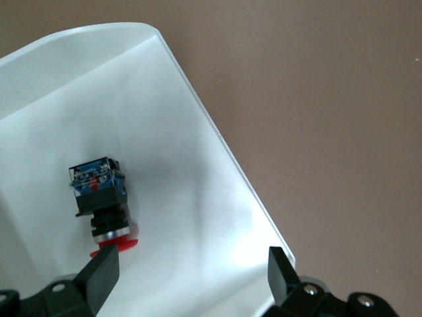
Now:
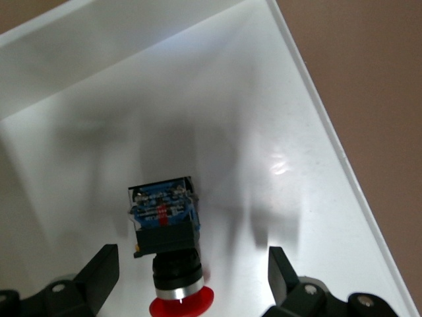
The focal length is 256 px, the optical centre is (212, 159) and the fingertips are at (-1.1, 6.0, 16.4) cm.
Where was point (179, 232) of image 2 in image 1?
[106, 193]
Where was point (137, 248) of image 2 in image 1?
[78, 210]
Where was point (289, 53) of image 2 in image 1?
[178, 73]
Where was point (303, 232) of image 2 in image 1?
[201, 191]
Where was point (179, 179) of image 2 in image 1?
[103, 158]
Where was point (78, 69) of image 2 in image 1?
[31, 92]
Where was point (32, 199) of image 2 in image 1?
out of view
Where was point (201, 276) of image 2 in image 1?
[126, 225]
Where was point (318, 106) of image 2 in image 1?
[201, 105]
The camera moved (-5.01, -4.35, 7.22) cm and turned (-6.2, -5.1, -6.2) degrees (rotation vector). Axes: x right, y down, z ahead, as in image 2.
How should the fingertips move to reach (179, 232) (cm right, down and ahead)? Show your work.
Same point in image 1: (106, 193)
Lens distortion: small
With the camera's turn undone = (106, 193) rotated by (6.2, 5.1, 6.2) degrees = (131, 155)
Parallax in y = 155 - 232 = -77 px
Pixels from centre = 155 - 159 = -4 px
Depth = (focal length · move down - pixels from centre · move ahead) / parallax = (256 · (-4.35) - (-4) · 7.22) / (-77) = (-1113.6 - (-28.88)) / (-77) = -1084.72 / (-77) = 14.1 cm
Right of the camera = (x - centre x) · depth / focal length = (179 - 212) · 14.1 / 256 = -1.8 cm
Down from the camera = (y - centre y) · depth / focal length = (232 - 159) · 14.1 / 256 = 4.0 cm
Offset = (right, down, depth) - fingertips = (-1.8, 4.0, 14.1) - (-1.1, 6.0, 16.4) = (-0.7, -2.0, -2.3) cm
Between the fingers? no
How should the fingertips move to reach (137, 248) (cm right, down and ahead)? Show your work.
Same point in image 1: (78, 210)
Lens distortion: small
With the camera's turn undone = (78, 210) rotated by (6.2, 5.1, 6.2) degrees = (104, 168)
Parallax in y = 168 - 248 = -80 px
Pixels from centre = 168 - 159 = 9 px
Depth = (focal length · move down - pixels from centre · move ahead) / parallax = (256 · (-4.35) - 9 · 7.22) / (-80) = (-1113.6 - 64.98) / (-80) = -1178.58 / (-80) = 14.7 cm
Right of the camera = (x - centre x) · depth / focal length = (137 - 212) · 14.7 / 256 = -4.3 cm
Down from the camera = (y - centre y) · depth / focal length = (248 - 159) · 14.7 / 256 = 5.1 cm
Offset = (right, down, depth) - fingertips = (-4.3, 5.1, 14.7) - (-1.1, 6.0, 16.4) = (-3.2, -0.9, -1.7) cm
Between the fingers? maybe
